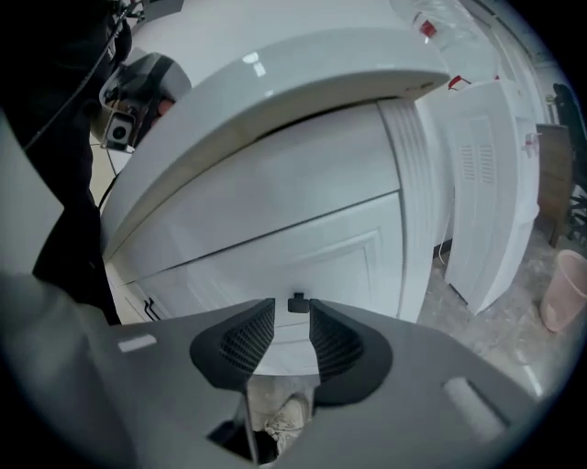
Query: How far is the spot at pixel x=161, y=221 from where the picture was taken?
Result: 14.1 centimeters
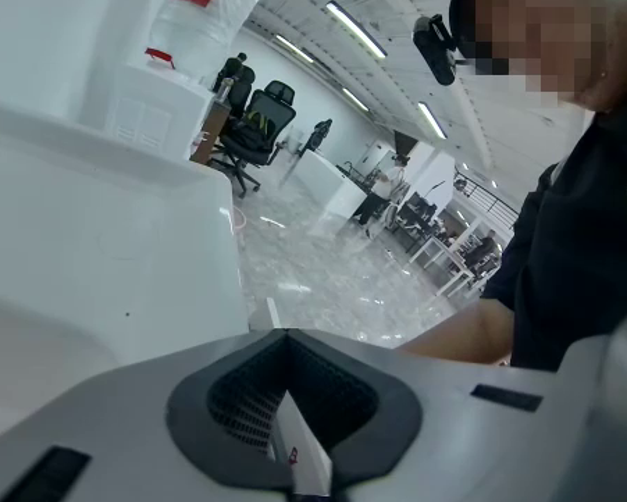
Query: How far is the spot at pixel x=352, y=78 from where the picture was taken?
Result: 465.3 centimeters
